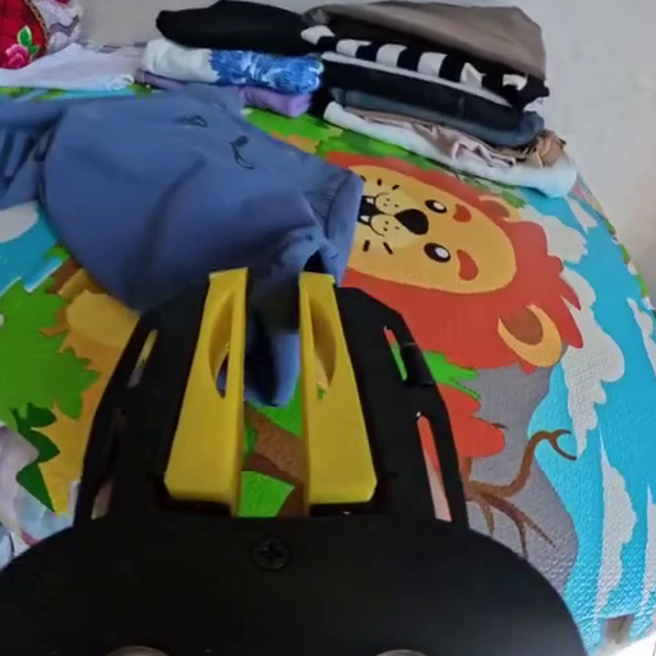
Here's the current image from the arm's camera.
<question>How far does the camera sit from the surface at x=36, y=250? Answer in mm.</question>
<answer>256</answer>
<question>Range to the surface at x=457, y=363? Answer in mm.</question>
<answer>288</answer>
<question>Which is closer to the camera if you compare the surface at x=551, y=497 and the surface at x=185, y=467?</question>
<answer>surface at x=185, y=467</answer>
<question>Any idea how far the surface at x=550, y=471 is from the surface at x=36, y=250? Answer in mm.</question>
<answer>476</answer>
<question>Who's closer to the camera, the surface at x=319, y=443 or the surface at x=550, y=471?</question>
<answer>surface at x=319, y=443</answer>
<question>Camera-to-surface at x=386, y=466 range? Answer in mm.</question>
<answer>68</answer>
